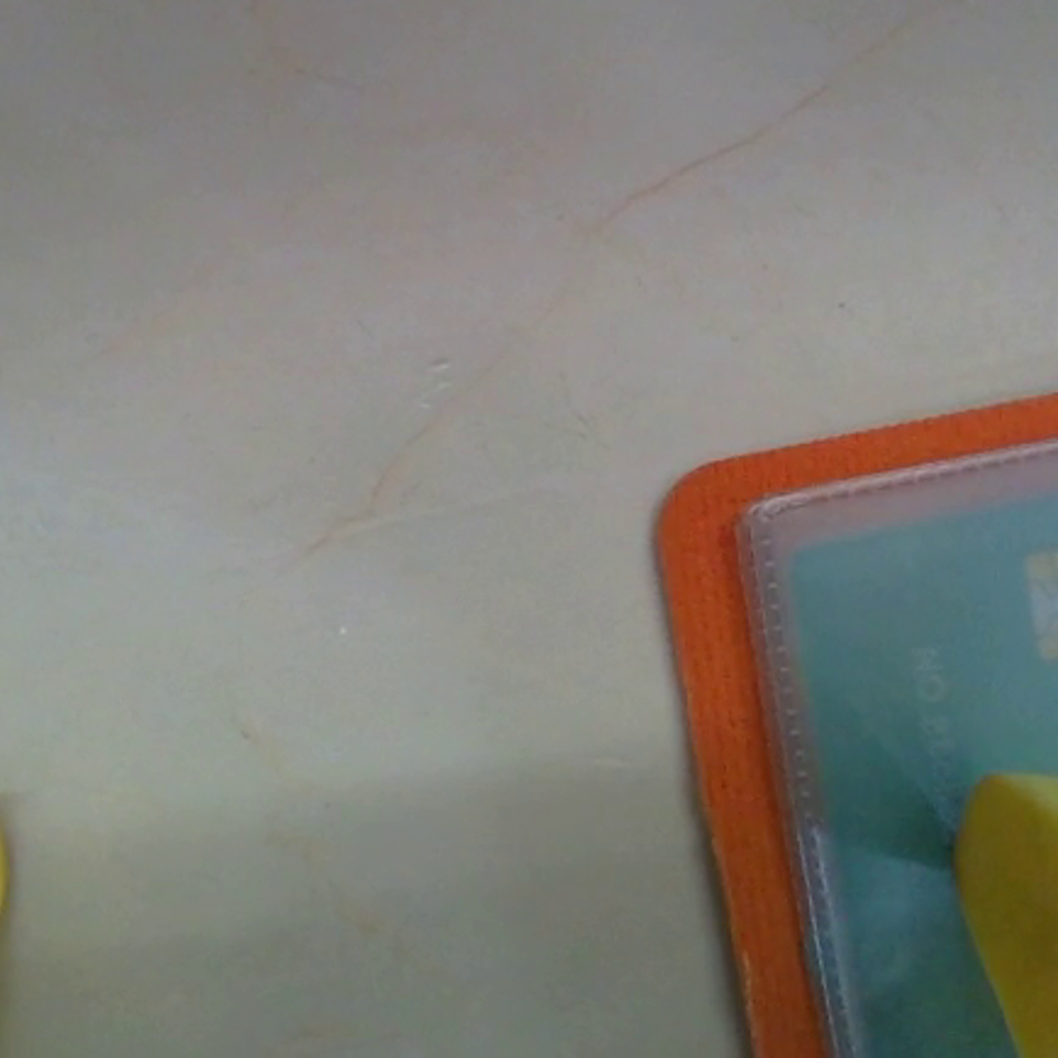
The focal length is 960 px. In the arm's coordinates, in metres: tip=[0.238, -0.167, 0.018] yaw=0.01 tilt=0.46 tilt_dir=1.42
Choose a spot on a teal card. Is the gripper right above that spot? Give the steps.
Teal card: at (1044, 644)
Where the gripper would land: (472, 811)
Gap right in the image: about 0.060 m
Gap up in the image: about 0.015 m
Image right, in the arm's axes = (cos(yaw), sin(yaw)) = (cos(0.01), sin(0.01)) = (1.000, 0.010)
Image up, in the arm's axes = (-sin(yaw), cos(yaw)) = (-0.010, 1.000)
Move = gap right * image right + gap up * image up = 0.060 * (1.000, 0.010) + 0.015 * (-0.010, 1.000) = (0.060, 0.016) m
New position = tip + move = (0.238, -0.167) + (0.060, 0.016) = (0.298, -0.151) m
Distance to move = sqrt(0.060^2 + 0.016^2) = 0.062 m
Lined up (within 0.02 m)? 0.062 >= 0.02, so no
